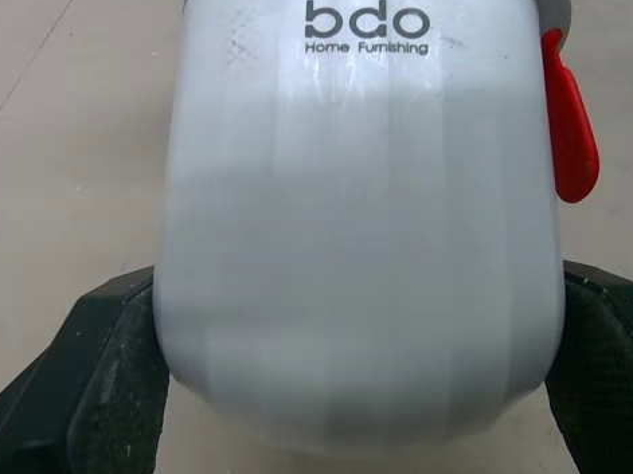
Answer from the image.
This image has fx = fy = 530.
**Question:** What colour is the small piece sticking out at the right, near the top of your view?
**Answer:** It is red.

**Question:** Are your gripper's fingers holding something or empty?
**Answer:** Holding something

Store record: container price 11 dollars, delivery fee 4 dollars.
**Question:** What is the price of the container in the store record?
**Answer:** The container's price is 11 dollars.

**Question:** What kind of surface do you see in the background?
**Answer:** A plain, light beige surface

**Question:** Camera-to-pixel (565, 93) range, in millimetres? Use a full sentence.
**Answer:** In camera coordinates, pixel (565, 93) has a depth of 87 millimeters.

